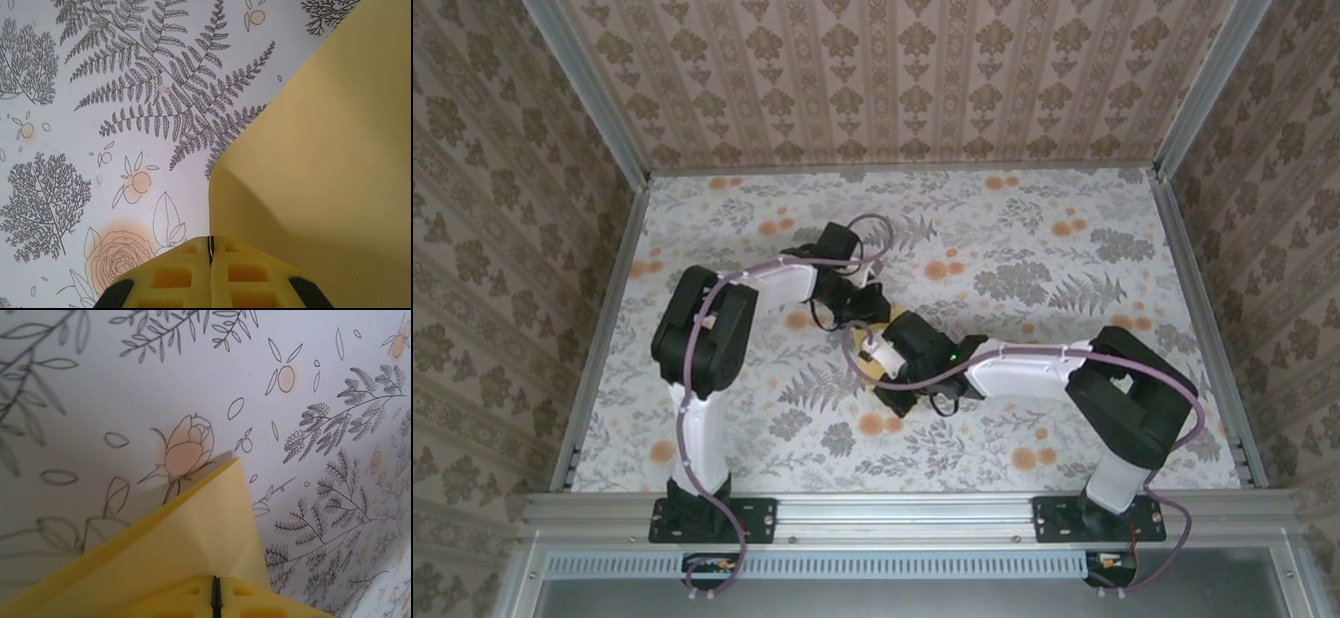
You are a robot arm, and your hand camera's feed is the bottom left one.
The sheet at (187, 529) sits 1in from the gripper's fingertips.
